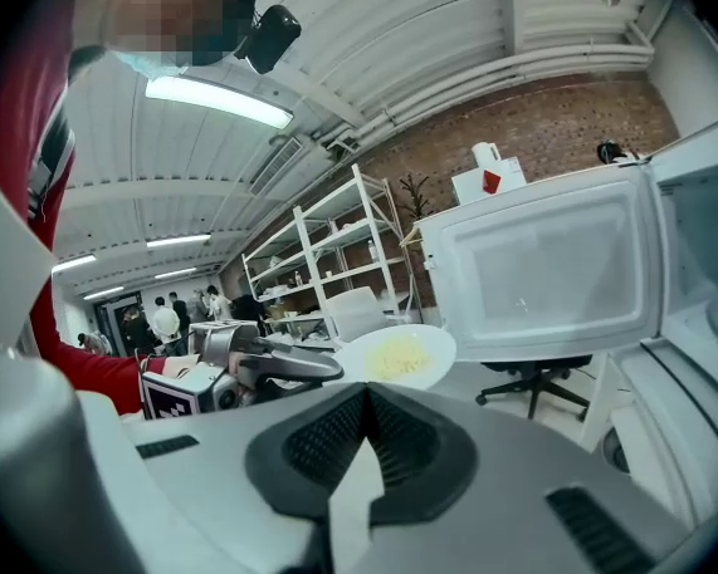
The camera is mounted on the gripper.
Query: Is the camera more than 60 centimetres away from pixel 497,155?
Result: yes
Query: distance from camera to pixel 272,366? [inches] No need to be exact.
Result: 6 inches
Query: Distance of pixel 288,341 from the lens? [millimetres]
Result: 2551 millimetres
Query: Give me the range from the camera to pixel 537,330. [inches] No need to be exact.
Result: 7 inches
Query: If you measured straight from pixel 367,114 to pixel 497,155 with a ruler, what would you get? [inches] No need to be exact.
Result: 56 inches
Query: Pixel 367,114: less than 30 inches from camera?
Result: no
